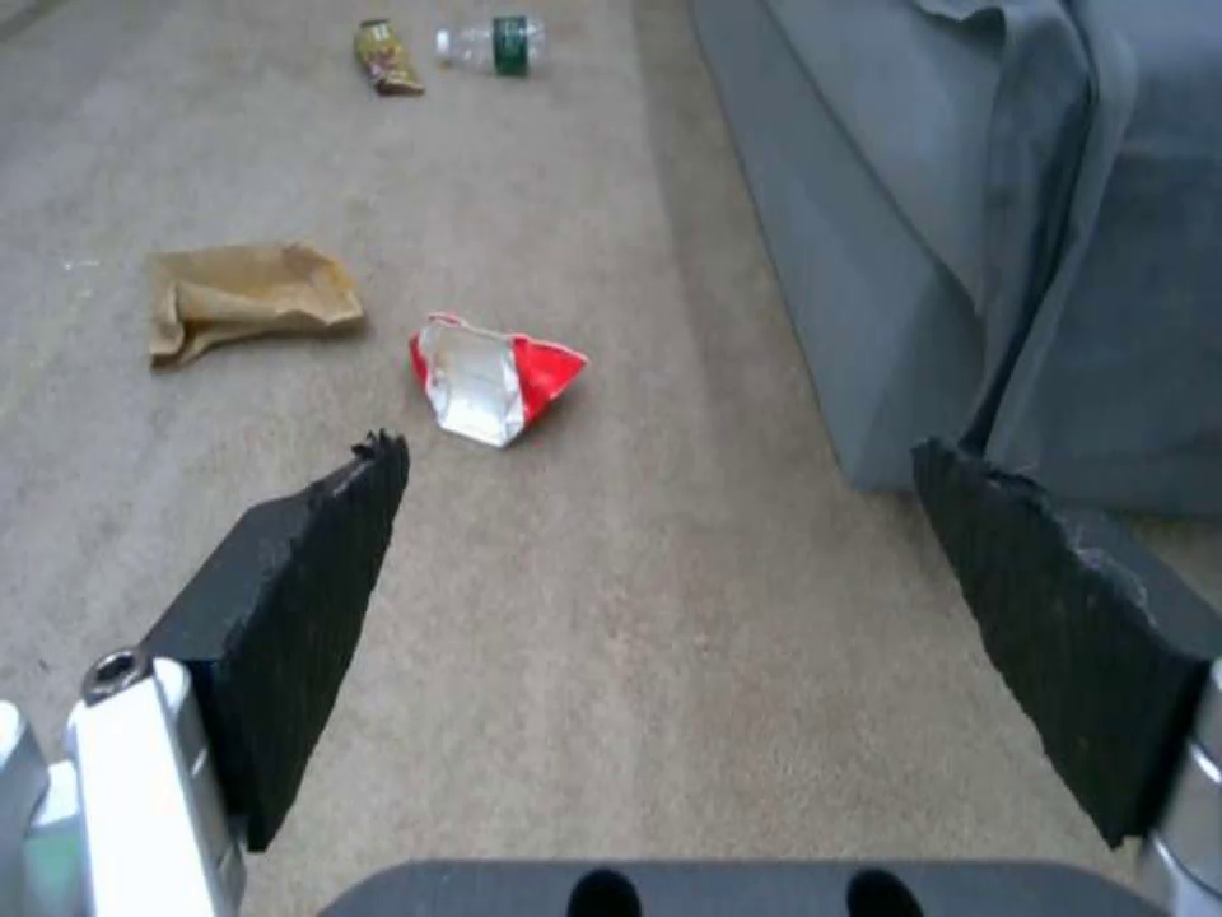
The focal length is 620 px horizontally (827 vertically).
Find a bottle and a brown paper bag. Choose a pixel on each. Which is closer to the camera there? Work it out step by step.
Bottle: at (507, 46), depth ≈ 97.2 cm
Brown paper bag: at (239, 291), depth ≈ 55.1 cm
Compare the depths: 55.1 < 97.2
Closer: brown paper bag
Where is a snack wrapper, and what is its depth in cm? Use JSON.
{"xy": [490, 383], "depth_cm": 52.0}
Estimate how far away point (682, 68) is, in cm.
110.7
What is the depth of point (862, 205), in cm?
51.8
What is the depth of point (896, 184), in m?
0.450
